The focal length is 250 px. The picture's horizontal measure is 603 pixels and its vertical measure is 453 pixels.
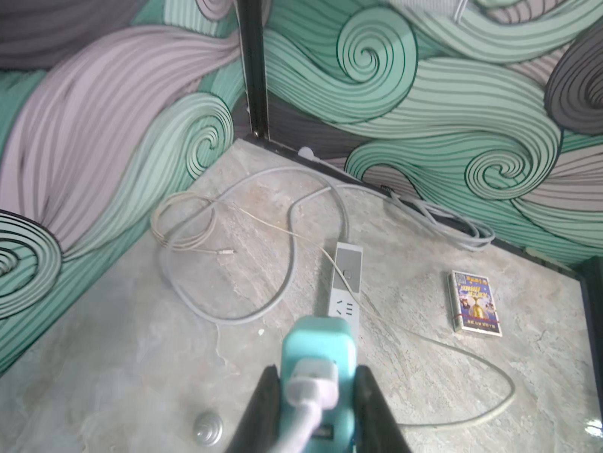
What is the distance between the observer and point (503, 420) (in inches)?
12.15

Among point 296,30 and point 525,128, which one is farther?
point 296,30

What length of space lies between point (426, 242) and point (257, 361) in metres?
0.334

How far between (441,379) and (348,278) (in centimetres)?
17.5

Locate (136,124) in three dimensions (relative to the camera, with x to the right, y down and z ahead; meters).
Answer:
(-0.234, -0.135, 0.375)

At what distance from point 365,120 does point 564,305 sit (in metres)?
0.450

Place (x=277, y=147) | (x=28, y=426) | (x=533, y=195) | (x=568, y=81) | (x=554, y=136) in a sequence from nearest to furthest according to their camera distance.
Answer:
1. (x=28, y=426)
2. (x=568, y=81)
3. (x=554, y=136)
4. (x=533, y=195)
5. (x=277, y=147)

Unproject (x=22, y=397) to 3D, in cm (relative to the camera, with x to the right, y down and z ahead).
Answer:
(-32.5, 18.7, 30.8)

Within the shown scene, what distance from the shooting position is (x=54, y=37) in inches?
10.64

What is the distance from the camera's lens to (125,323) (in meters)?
0.355

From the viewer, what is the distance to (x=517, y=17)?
30.8cm

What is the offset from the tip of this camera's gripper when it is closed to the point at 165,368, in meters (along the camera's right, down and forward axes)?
(-0.177, 0.117, 0.234)

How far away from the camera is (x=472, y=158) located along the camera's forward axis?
444 mm

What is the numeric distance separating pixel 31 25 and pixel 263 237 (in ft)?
1.078

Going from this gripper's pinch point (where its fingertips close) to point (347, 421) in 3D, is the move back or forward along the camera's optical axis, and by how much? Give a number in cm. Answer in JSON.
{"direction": "back", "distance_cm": 2.7}

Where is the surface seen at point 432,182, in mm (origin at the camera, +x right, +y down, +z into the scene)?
(269, -84, 509)

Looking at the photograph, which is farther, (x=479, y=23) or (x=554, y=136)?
(x=554, y=136)

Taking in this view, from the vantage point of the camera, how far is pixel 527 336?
0.366m

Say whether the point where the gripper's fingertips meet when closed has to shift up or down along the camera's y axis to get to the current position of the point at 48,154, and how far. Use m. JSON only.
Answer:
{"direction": "up", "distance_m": 0.128}

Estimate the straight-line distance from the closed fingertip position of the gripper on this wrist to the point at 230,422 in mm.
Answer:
277

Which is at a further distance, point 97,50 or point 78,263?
point 78,263

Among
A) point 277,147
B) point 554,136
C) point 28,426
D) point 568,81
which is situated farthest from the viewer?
point 277,147

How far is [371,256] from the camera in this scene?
0.426 metres

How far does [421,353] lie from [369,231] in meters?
0.196

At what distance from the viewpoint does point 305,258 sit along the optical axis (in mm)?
421

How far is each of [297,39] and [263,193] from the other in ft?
0.855

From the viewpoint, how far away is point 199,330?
35.4 centimetres
